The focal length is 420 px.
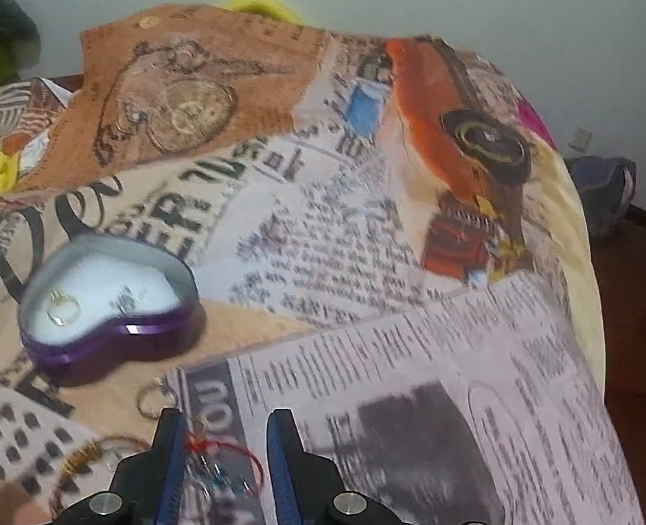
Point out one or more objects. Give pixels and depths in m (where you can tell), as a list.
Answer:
- bed (440, 346): 0.243 m
- red cord bracelet (227, 449)
- silver ring (155, 396)
- copper bangle (90, 456)
- gold ring (62, 305)
- purple heart-shaped box (124, 340): 0.196 m

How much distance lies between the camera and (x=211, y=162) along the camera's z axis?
349 millimetres

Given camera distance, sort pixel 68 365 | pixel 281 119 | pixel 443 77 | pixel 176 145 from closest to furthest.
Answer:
pixel 68 365 < pixel 281 119 < pixel 176 145 < pixel 443 77

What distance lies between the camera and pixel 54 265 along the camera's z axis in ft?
0.712

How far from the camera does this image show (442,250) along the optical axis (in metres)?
0.304

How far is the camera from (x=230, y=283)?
0.859 feet

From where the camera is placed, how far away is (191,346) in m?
0.225

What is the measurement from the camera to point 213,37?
1.909 ft

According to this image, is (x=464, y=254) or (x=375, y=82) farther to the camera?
(x=375, y=82)

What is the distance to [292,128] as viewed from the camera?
1.520 feet

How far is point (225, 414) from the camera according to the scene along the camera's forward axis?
0.194 meters

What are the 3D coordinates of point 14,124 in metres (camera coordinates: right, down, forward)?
(-0.700, -0.363, 0.777)

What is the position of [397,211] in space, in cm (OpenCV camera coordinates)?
(6.0, -4.0, 32.9)

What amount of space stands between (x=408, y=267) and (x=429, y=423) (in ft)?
0.380

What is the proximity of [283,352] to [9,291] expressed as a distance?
21.6cm

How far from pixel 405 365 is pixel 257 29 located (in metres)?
0.666

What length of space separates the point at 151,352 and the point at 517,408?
0.206m
